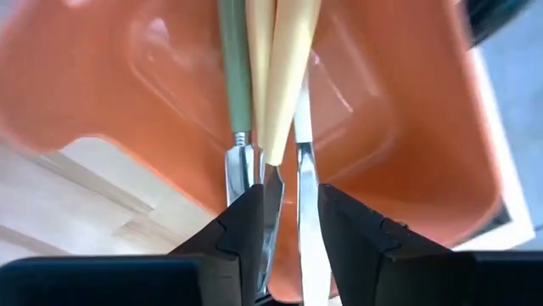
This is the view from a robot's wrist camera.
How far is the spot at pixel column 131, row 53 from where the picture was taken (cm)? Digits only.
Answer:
15.4
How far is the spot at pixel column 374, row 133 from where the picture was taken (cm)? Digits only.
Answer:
19.8
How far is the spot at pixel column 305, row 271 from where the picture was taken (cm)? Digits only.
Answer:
17.2
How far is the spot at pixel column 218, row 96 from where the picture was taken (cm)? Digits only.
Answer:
17.3
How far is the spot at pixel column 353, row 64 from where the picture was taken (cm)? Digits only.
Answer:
16.8
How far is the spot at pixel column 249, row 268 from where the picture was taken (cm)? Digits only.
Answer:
6.9
